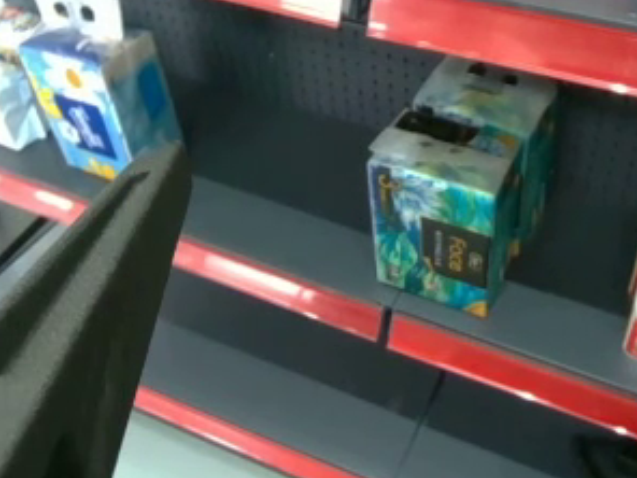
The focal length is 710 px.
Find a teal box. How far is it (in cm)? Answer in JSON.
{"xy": [97, 78], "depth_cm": 76.9}
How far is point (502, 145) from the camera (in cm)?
68.2
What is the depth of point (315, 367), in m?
1.068
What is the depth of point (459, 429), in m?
1.011
